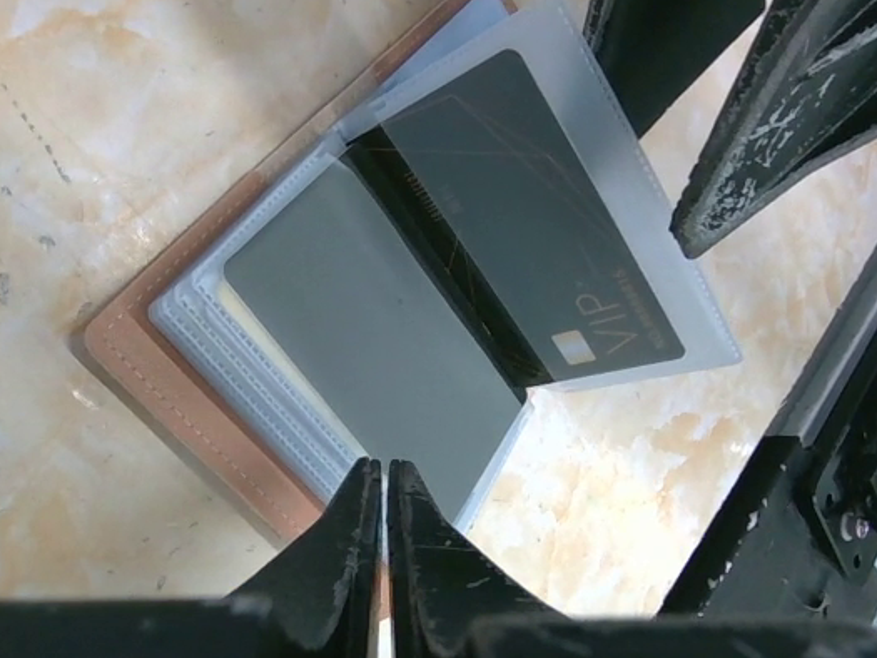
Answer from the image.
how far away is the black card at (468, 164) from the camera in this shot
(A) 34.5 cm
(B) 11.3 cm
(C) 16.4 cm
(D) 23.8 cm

(C)

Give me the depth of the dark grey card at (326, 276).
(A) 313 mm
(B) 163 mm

(B)

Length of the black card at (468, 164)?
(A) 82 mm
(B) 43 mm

(A)

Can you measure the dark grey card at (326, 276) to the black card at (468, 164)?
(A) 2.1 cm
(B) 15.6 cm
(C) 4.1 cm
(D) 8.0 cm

(C)

